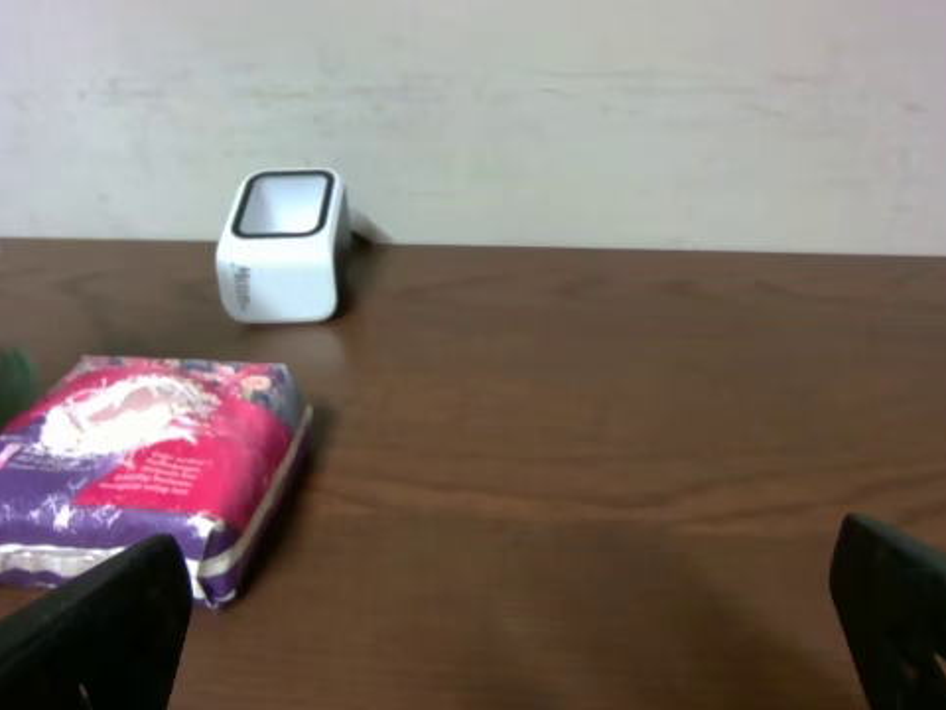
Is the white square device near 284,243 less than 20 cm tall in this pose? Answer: Yes
